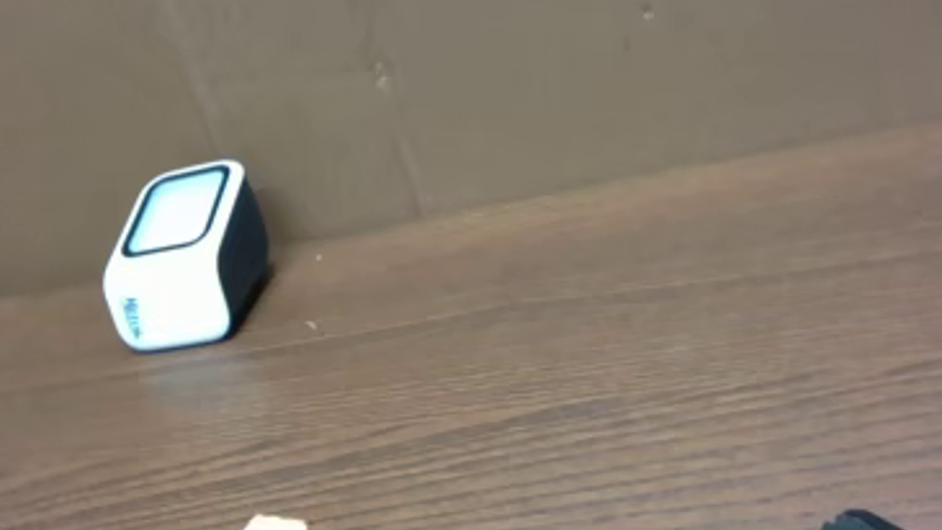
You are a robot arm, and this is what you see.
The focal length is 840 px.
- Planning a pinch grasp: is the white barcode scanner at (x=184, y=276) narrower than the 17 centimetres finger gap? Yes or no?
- Yes.
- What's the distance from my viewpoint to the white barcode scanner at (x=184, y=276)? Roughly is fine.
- 55 centimetres.
